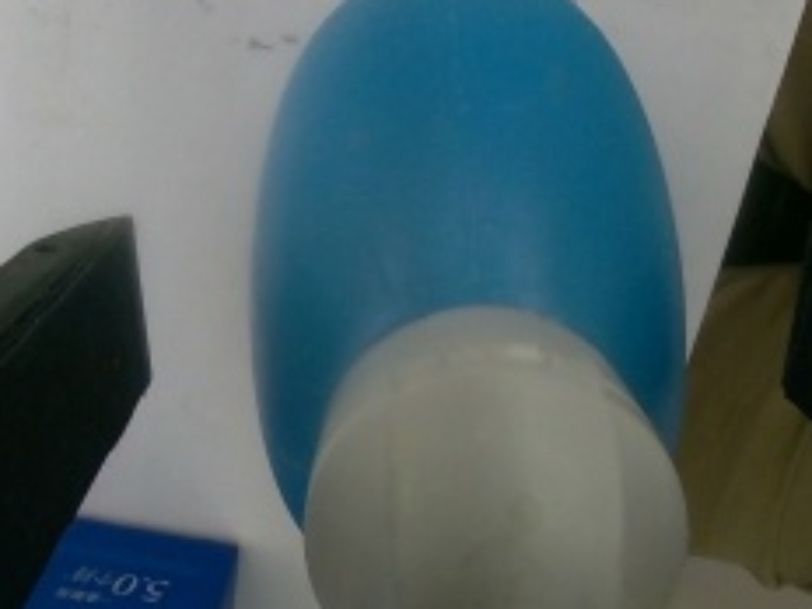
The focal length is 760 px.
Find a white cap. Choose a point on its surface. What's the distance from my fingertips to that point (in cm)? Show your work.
Where the fingertips would meet: pixel (453, 255), depth ≈ 11.4 cm
White cap: pixel (498, 509), depth ≈ 5.7 cm
Forward = object depth - fingertip depth = 5.7 - 11.4 = -5.7 cm
Right of the fingertips ≈ -0.1 cm
Down from the fingertips ≈ 1.6 cm
Straight-line distance = √(forward² + right² + down²) = √((-5.7)² + (-0.1)² + 1.6²) = 5.9 cm
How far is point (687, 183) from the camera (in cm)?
24.2
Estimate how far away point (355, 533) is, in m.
0.062
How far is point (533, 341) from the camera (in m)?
0.065
